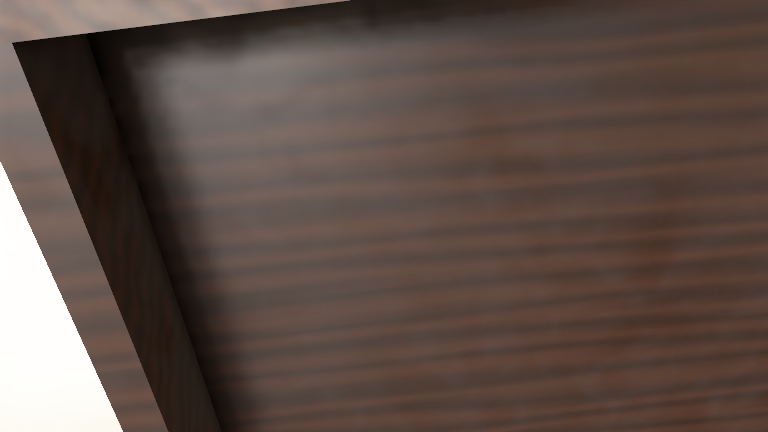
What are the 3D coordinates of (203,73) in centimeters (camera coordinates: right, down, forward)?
(-7.9, -6.2, 21.9)

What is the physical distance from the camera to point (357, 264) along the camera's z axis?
26.3cm

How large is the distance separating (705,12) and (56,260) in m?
0.292

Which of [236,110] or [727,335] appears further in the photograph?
[727,335]

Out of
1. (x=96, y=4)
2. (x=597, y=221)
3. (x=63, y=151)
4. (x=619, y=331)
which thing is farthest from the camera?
(x=619, y=331)

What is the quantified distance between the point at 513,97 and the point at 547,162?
3.8cm

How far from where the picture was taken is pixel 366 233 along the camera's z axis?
256 mm

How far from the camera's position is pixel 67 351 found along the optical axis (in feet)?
1.757

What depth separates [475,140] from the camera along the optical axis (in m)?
0.240

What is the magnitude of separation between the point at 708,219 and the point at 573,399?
133 millimetres

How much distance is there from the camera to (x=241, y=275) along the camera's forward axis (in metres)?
0.261

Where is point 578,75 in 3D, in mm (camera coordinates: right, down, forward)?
(89, -64, 230)

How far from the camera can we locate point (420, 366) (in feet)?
0.965

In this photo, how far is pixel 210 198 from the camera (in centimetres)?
24.3

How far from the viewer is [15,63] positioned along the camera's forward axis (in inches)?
6.54

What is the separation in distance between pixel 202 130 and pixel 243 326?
0.109 m

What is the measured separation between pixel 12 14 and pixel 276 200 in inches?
4.79

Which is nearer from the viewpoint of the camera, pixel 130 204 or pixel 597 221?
pixel 130 204

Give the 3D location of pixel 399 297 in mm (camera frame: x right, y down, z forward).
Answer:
(8, 44, 273)

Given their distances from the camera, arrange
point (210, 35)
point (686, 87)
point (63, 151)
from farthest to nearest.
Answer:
point (686, 87) > point (210, 35) > point (63, 151)

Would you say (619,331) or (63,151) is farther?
(619,331)

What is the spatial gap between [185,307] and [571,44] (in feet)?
0.756

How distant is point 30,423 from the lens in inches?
22.54
